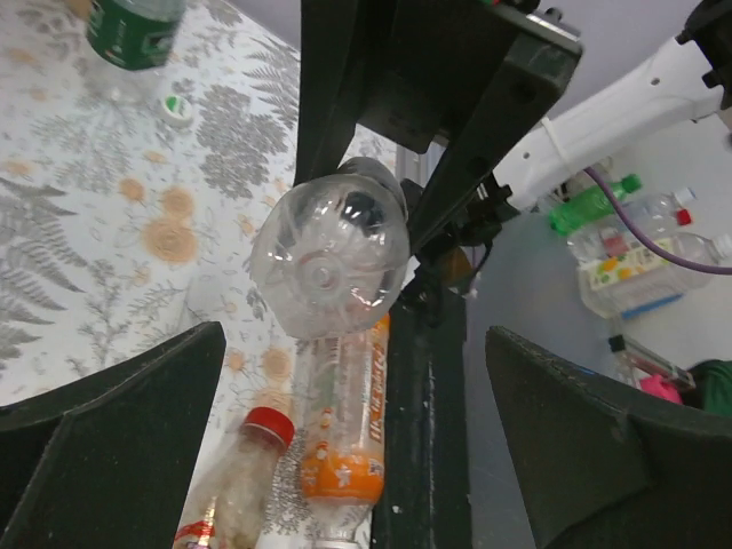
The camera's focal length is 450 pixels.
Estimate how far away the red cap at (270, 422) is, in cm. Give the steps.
Physical size ≈ 3.6 cm
Edges: (250, 412), (293, 435)
Size in the image = sqrt((293 - 250)^2 + (435 - 412)^2) = 49 px
Depth = focal length * physical size / size in the image = 450 * 3.6 / 49 = 33.1 cm
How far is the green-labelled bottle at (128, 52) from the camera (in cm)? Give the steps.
Physical size ≈ 6.7 cm
Edges: (87, 52), (170, 52)
Size in the image = 170 - 87 = 83 px
Depth = focal length * physical size / size in the image = 450 * 6.7 / 83 = 36.3 cm
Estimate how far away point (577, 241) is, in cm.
88.1
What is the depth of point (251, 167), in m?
0.479
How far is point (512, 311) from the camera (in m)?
0.661
